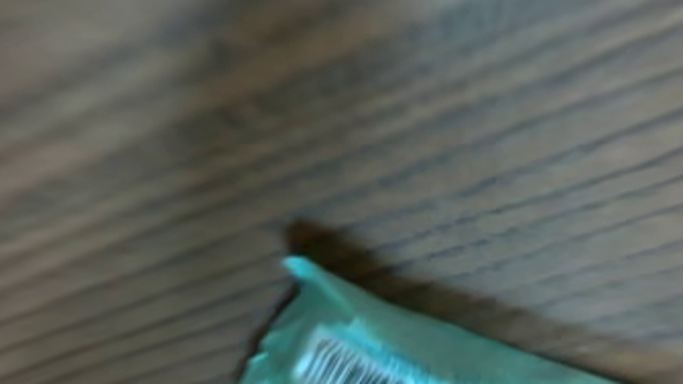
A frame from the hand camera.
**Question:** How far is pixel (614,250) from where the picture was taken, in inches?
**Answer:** The z-distance from the camera to pixel (614,250) is 6.6 inches.

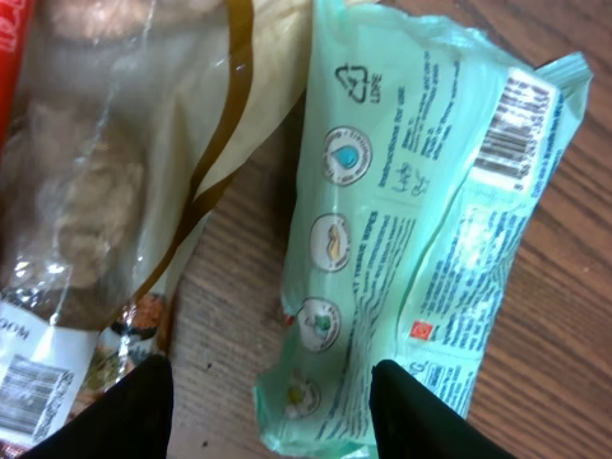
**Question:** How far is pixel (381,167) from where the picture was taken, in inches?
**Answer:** The z-distance from the camera to pixel (381,167) is 3.8 inches.

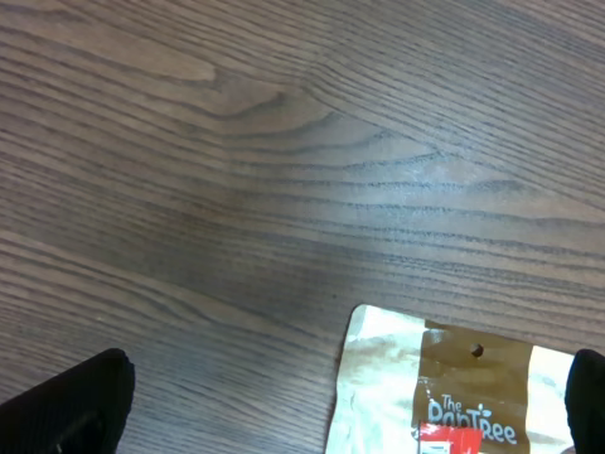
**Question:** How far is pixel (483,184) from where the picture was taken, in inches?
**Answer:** The z-distance from the camera to pixel (483,184) is 9.3 inches.

